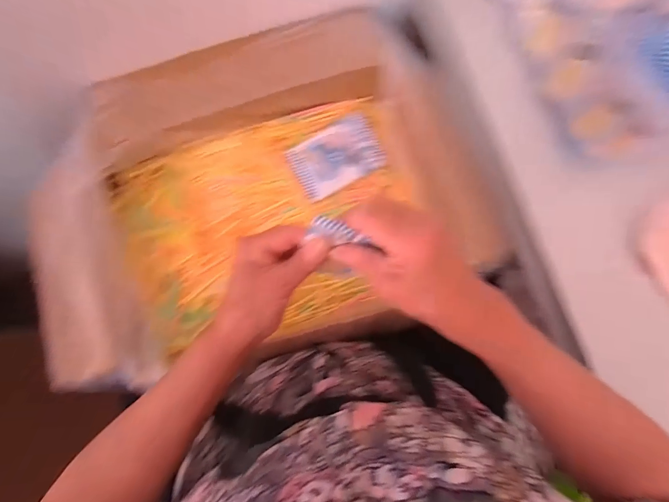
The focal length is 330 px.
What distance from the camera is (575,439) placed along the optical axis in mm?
252

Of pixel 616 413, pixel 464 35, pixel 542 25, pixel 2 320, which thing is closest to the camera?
pixel 616 413

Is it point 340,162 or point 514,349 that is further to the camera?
point 340,162

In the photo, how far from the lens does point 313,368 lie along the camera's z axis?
323mm

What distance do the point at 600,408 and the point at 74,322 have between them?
504 millimetres

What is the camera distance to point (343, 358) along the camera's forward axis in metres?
0.325

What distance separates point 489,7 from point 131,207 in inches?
19.69

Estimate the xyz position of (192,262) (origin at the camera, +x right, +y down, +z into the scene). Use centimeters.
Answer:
(-17.8, 1.4, 41.6)

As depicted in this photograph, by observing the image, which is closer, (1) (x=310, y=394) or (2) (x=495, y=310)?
(2) (x=495, y=310)

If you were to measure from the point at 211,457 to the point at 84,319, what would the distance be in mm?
204

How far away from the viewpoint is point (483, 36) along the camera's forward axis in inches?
16.35

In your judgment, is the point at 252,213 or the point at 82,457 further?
the point at 252,213

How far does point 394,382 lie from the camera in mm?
334

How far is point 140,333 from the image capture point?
37.8 cm

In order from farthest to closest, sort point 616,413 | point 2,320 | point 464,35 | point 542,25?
point 2,320, point 464,35, point 542,25, point 616,413

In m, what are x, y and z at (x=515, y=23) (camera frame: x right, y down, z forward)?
(0.210, -0.263, 0.385)

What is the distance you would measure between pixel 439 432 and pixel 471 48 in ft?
1.474

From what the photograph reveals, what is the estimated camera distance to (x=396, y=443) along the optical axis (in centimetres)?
24.7

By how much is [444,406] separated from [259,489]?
21.7 centimetres

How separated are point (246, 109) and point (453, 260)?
322 millimetres

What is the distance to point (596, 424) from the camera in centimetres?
25.1

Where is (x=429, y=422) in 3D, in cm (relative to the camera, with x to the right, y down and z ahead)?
(7.5, 13.5, 26.2)

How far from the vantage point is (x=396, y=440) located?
0.816 feet
